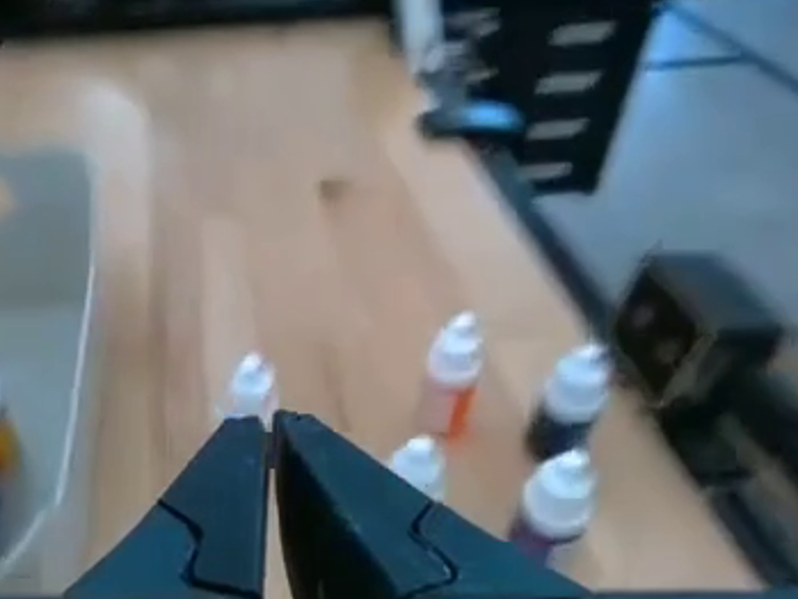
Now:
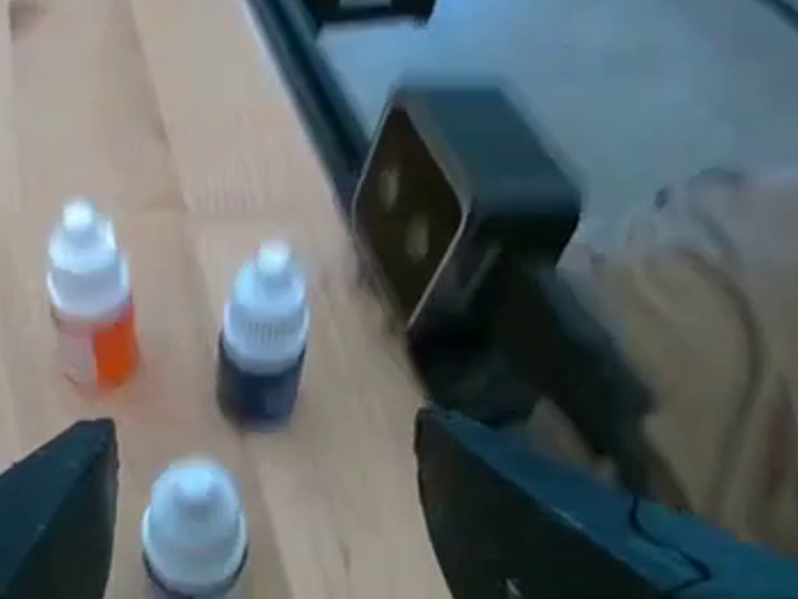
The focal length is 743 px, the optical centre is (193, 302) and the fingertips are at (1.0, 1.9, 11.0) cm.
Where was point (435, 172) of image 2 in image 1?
[676, 309]
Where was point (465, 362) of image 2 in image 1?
[703, 430]
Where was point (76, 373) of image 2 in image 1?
[434, 424]
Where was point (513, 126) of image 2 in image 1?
[729, 283]
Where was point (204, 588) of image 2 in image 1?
[565, 534]
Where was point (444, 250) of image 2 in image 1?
[682, 358]
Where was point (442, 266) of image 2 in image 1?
[682, 368]
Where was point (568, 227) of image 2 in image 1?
[774, 344]
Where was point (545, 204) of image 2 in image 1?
[759, 330]
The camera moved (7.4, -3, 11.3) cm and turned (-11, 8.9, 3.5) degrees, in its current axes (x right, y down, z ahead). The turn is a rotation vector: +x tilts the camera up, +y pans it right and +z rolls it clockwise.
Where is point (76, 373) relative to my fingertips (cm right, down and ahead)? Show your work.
Same point in image 1: (434, 424)
Lens distortion: small
Corrected for the turn = (434, 424) rotated by (11, -8.9, -3.5) degrees = (312, 268)
Disparity in x = 312 - 76 = 236 px
Pixels from centre = 312 - 193 = 119 px
Depth = (focal length * move right - pixels from centre * move ahead) / disparity = (743 * 7.4 - 119 * 11.3) / 236 = (5498.2 - 1344.7) / 236 = 4153.5 / 236 = 17.6 cm
Right of the camera = (x - centre x) * depth / focal length = (76 - 193) * 17.6 / 743 = -2.8 cm
Down from the camera = (y - centre y) * depth / focal length = (373 - 302) * 17.6 / 743 = 1.7 cm
Offset = (right, down, depth) - fingertips = (-2.8, 1.7, 17.6) - (1.0, 1.9, 11.0) = (-3.8, -0.2, 6.6) cm
If I closed now, would that point be between the fingertips? no
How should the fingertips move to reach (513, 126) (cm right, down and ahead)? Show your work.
Same point in image 1: (729, 283)
Lens distortion: too large to triangulate
Depth: about 16.3 cm
Right of the camera = (x - centre x) * depth / focal length = (513 - 193) * 16.3 / 743 = 7.0 cm
Down from the camera = (y - centre y) * depth / focal length = (126 - 302) * 16.3 / 743 = -3.9 cm
Offset = (right, down, depth) - fingertips = (7.0, -3.9, 16.3) - (1.0, 1.9, 11.0) = (6.0, -5.8, 5.3) cm
If I closed now, would that point be between the fingertips? no
